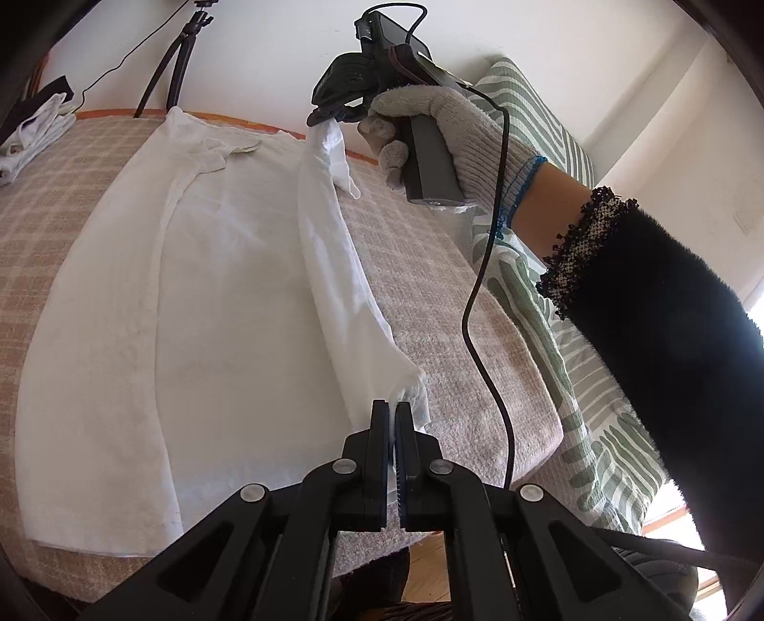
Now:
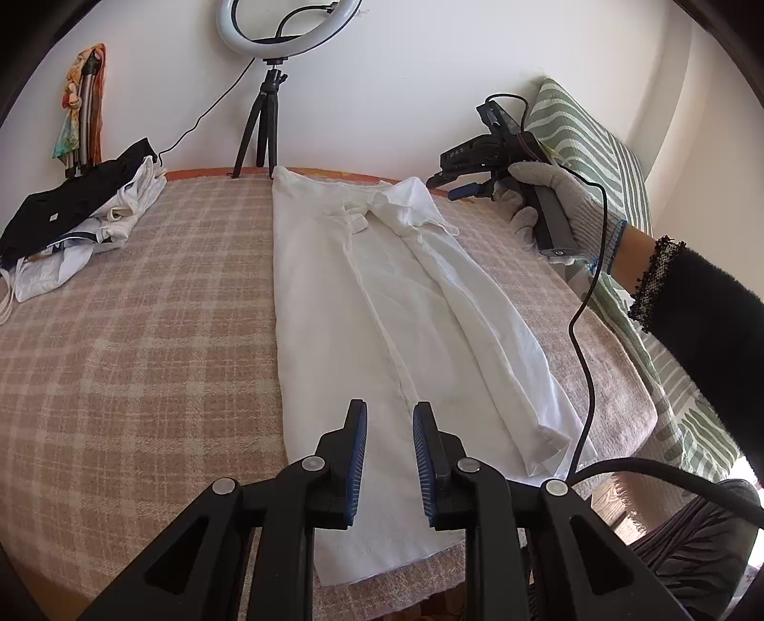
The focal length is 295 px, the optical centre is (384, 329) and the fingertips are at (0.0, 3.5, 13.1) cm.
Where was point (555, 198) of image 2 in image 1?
[435, 128]
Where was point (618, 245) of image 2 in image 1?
[526, 190]
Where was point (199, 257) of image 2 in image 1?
[54, 191]
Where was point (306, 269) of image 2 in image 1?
[123, 203]
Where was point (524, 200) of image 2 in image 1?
[396, 133]
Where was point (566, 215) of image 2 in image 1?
[449, 150]
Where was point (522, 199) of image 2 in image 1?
[395, 131]
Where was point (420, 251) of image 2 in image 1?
[271, 194]
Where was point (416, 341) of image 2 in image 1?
[191, 283]
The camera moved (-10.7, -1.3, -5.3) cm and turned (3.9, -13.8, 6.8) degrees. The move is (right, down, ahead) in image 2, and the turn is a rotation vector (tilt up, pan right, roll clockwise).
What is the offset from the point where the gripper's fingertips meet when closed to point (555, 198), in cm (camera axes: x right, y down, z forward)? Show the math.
In image 1: (435, 128)
Lens distortion: too large to triangulate
Depth by eye ≈ 24.4 cm
Right of the camera ≈ 17.5 cm
Down from the camera ≈ -13.5 cm
Offset = (right, down, depth) − fingertips = (17.5, -13.5, 24.4) − (0.0, 3.5, 13.1) = (17.5, -17.0, 11.3) cm
Between the fingers? no
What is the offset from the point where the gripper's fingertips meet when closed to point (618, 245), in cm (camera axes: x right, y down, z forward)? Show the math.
In image 1: (526, 190)
Lens distortion: too large to triangulate
Depth by eye ≈ 20.4 cm
Right of the camera ≈ 22.1 cm
Down from the camera ≈ -7.9 cm
Offset = (right, down, depth) − fingertips = (22.1, -7.9, 20.4) − (0.0, 3.5, 13.1) = (22.1, -11.4, 7.3) cm
Between the fingers? no
